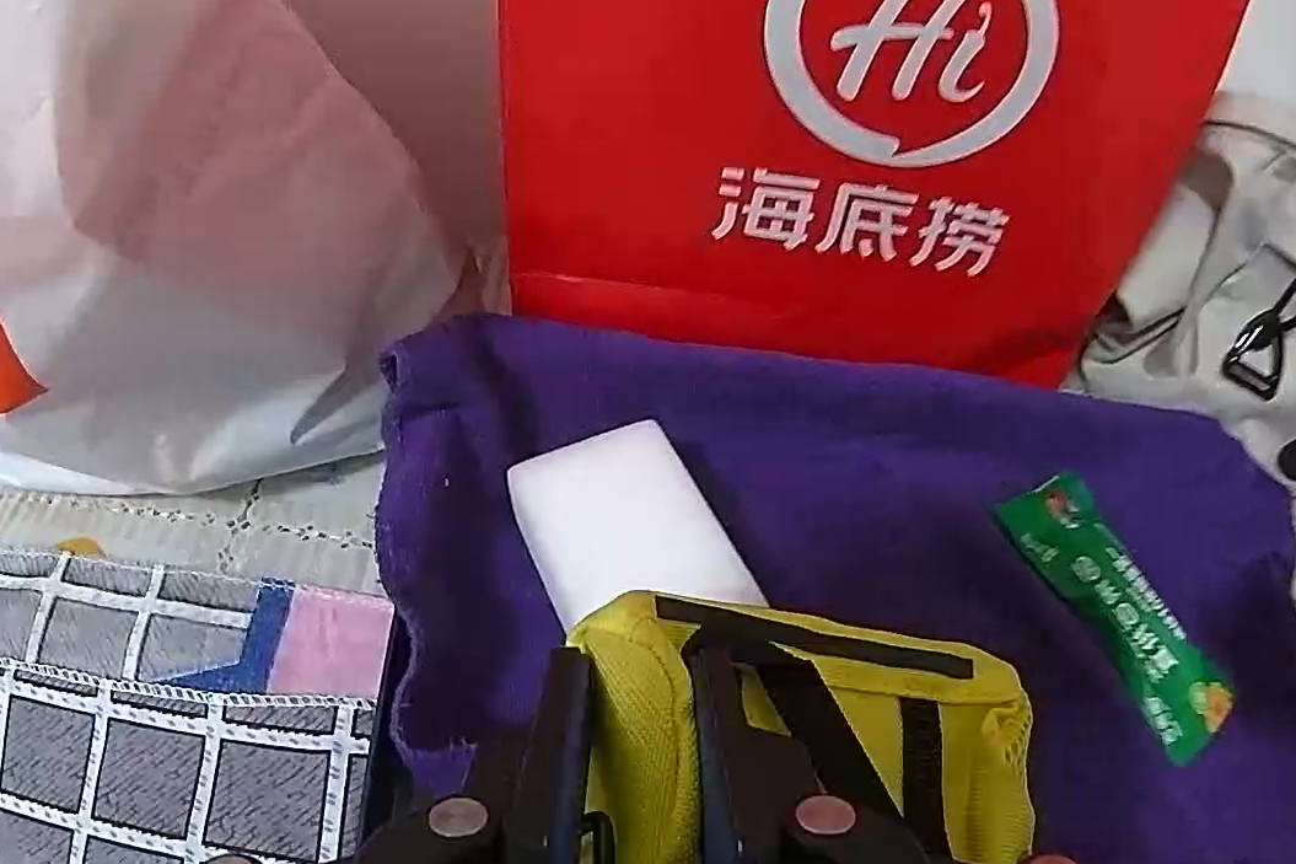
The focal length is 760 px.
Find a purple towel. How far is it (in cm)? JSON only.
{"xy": [891, 473], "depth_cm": 26.8}
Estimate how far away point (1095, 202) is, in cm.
20.4
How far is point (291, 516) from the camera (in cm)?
23.8
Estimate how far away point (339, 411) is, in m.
0.226
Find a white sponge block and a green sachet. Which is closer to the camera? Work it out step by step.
White sponge block: pixel (624, 524), depth ≈ 21.0 cm
Green sachet: pixel (1112, 613), depth ≈ 23.6 cm
Comparison: 21.0 < 23.6
Closer to the camera: white sponge block
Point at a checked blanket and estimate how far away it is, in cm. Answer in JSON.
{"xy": [31, 797], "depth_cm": 16.5}
